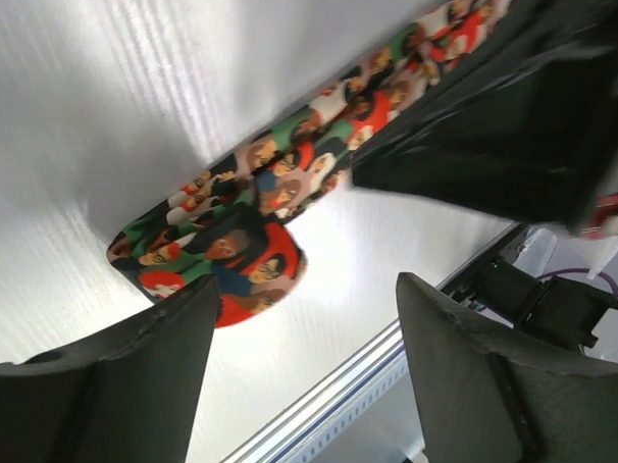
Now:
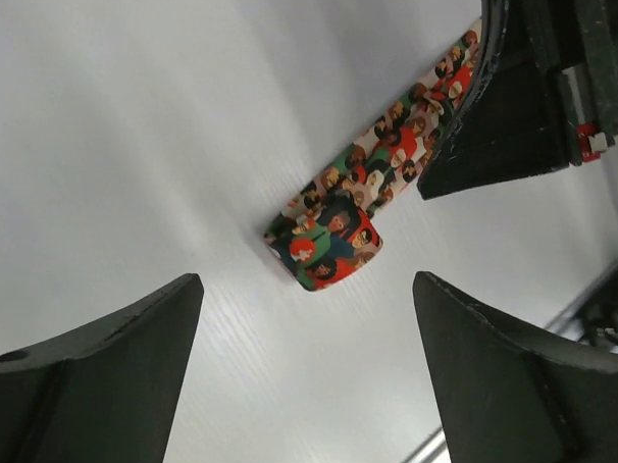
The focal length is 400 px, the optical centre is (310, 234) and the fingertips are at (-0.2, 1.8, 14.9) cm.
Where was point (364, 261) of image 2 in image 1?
[268, 303]
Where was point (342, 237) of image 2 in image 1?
[231, 267]
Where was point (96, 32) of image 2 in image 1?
out of view
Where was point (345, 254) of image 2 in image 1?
[236, 290]
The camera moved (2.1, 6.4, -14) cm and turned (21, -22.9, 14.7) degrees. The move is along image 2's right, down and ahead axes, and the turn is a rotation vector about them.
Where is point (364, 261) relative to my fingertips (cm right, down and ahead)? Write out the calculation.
In image 1: (268, 303)
Lens distortion: small
Corrected for the turn = (268, 303) rotated by (-21, 22.9, -14.7) degrees = (484, 469)
Shift in y = 469 - 261 = 208 px
Pixels from centre = 469 - 234 = 235 px
Depth = (focal length × move down - pixels from centre × move ahead) / shift = (400 × 6.4 - 235 × (-14)) / 208 = (2560 - (-3290)) / 208 = 5850 / 208 = 28.1 cm
Right of the camera = (x - centre x) × depth / focal length = (364 - 310) × 28.1 / 400 = 3.8 cm
Down from the camera = (y - centre y) × depth / focal length = (261 - 234) × 28.1 / 400 = 1.9 cm
Offset = (right, down, depth) - fingertips = (3.8, 1.9, 28.1) - (-0.2, 1.8, 14.9) = (4.0, 0.1, 13.2) cm
Is that point where the fingertips would close? no
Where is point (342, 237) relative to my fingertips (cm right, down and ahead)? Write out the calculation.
In image 1: (231, 267)
Lens distortion: small
Corrected for the turn = (231, 267) rotated by (-21, 22.9, -14.7) degrees = (427, 428)
Shift in y = 428 - 237 = 191 px
Pixels from centre = 428 - 234 = 194 px
Depth = (focal length × move down - pixels from centre × move ahead) / shift = (400 × 6.4 - 194 × (-14)) / 191 = (2560 - (-2716)) / 191 = 5276 / 191 = 27.6 cm
Right of the camera = (x - centre x) × depth / focal length = (342 - 310) × 27.6 / 400 = 2.2 cm
Down from the camera = (y - centre y) × depth / focal length = (237 - 234) × 27.6 / 400 = 0.2 cm
Offset = (right, down, depth) - fingertips = (2.2, 0.2, 27.6) - (-0.2, 1.8, 14.9) = (2.4, -1.6, 12.7) cm
Is that point where the fingertips would close? no
